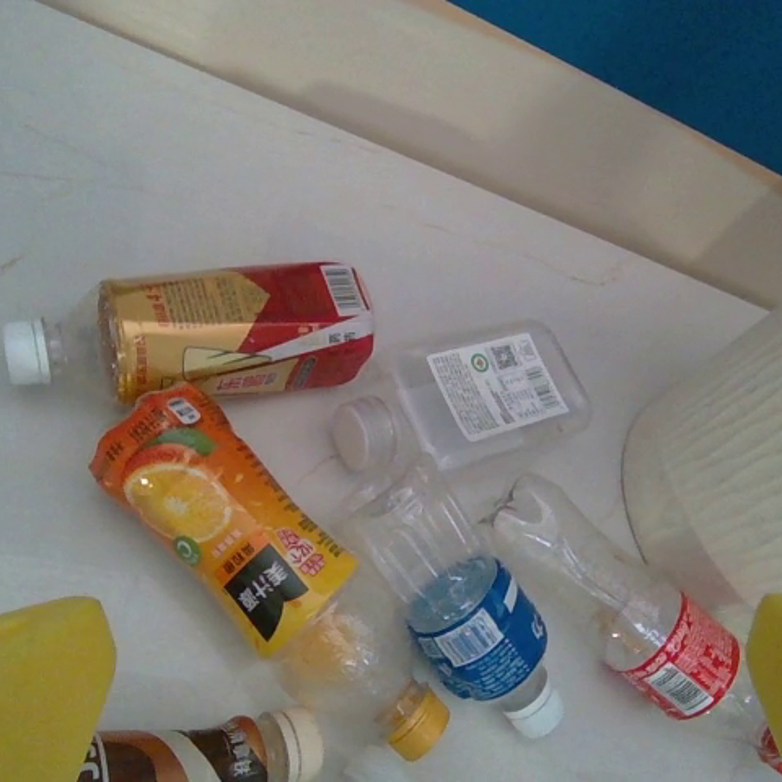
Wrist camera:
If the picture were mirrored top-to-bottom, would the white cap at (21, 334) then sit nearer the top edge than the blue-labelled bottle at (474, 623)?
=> no
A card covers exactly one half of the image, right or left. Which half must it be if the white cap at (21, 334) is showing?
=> right
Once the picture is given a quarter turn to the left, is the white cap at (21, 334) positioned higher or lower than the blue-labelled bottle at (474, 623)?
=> lower
